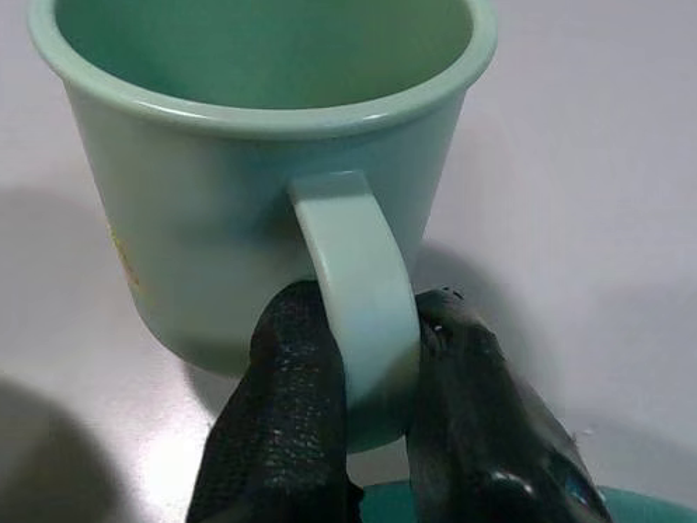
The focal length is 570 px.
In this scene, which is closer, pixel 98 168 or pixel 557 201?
pixel 98 168

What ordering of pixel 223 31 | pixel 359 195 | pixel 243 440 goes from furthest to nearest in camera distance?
pixel 223 31, pixel 359 195, pixel 243 440

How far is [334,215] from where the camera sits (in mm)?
84

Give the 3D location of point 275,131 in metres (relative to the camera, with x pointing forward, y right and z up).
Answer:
(0.080, -0.010, 0.018)

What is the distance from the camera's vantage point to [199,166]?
0.087 metres

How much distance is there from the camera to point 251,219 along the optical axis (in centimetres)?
9.5

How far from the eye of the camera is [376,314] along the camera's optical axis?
0.074 metres

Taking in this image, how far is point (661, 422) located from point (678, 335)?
32 mm

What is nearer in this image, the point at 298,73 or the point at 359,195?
the point at 359,195

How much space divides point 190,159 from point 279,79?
0.087 m

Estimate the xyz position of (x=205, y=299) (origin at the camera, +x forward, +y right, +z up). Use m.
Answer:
(0.115, -0.029, -0.008)

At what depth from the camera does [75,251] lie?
0.198 m

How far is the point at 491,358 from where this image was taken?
2.77 inches

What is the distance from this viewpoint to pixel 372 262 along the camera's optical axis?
78mm

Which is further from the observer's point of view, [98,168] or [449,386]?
[98,168]

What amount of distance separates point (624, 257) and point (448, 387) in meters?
0.160

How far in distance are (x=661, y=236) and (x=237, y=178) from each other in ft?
0.578

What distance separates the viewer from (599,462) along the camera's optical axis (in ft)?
0.528

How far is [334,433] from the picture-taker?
6.4 centimetres

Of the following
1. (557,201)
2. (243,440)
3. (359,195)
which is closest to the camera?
(243,440)

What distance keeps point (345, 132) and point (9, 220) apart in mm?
177

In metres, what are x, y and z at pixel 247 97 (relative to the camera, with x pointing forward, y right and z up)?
(0.170, -0.030, 0.049)

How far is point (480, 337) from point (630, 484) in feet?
0.376
